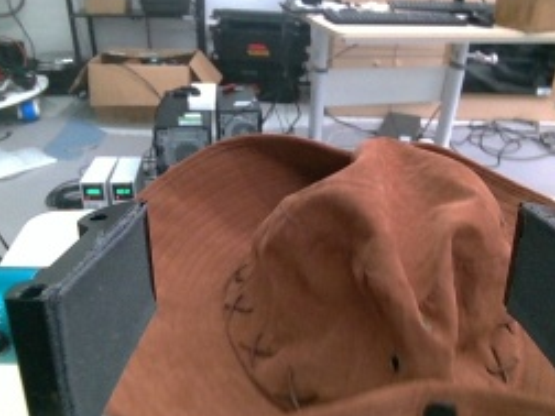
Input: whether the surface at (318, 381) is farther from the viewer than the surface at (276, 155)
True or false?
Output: false
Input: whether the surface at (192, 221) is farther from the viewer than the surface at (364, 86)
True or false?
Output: false
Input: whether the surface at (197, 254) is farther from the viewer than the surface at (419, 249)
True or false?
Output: true
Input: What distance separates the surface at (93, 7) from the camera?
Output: around 2.856 meters
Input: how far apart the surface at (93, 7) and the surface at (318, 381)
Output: around 3.132 meters
